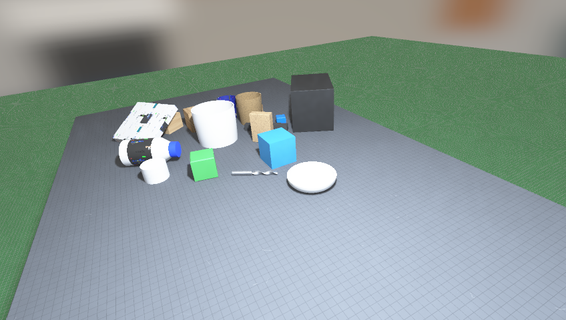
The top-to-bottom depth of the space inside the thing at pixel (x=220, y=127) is 6.9 cm.
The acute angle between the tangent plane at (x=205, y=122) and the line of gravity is 1°.
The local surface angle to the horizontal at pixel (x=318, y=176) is 0°.
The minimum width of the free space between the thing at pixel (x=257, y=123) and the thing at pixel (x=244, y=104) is 7.3 cm.
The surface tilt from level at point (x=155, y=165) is 2°.
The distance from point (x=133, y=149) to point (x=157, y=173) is 8.3 cm.
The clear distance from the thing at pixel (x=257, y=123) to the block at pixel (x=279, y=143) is 4.2 cm.
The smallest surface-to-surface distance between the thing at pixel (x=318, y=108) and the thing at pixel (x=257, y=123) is 5.2 cm.
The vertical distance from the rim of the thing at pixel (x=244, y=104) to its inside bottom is 6.0 cm.
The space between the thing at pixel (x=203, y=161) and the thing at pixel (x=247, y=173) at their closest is 2.4 cm.
